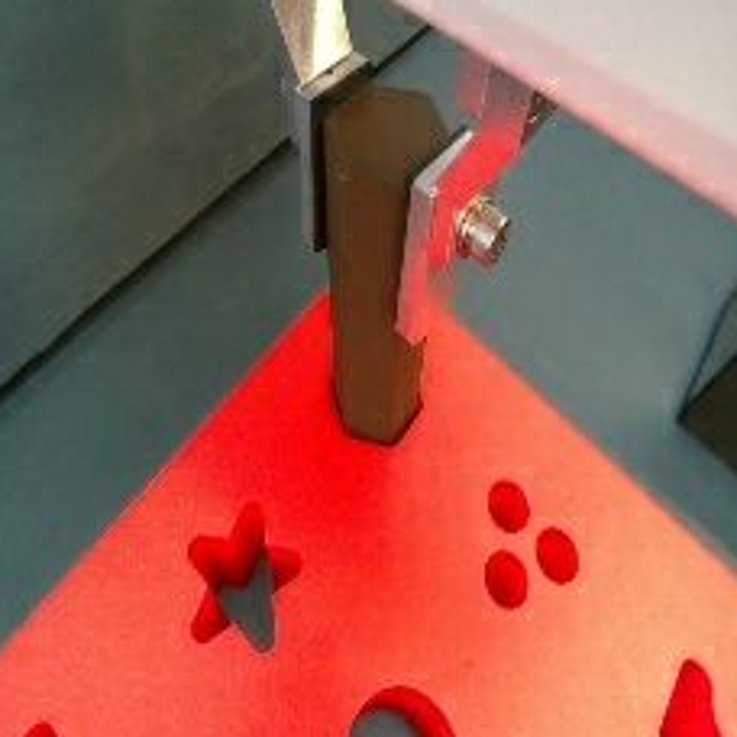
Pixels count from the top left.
What's the range from the camera to point (11,693)? (Unit: m)
around 0.143 m

Between point (376,534) and point (564,231), which is at greater depth?
point (564,231)

Work out how far point (14,341) is from the camera's viewpoint. (Unit: m)
around 0.229 m

